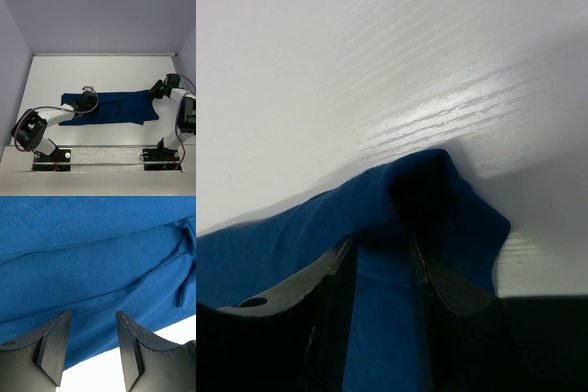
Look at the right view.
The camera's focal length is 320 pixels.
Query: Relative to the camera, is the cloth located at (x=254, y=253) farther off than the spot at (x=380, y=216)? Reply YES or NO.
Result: YES
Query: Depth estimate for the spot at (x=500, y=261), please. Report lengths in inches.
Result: 6.2 inches
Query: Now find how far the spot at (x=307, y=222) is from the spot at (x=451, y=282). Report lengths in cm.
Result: 11.3 centimeters
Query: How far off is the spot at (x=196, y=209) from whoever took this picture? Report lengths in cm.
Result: 33.1 centimeters
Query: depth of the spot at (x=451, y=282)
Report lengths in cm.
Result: 8.7 centimeters
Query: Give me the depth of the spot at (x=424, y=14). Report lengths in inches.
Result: 5.5 inches
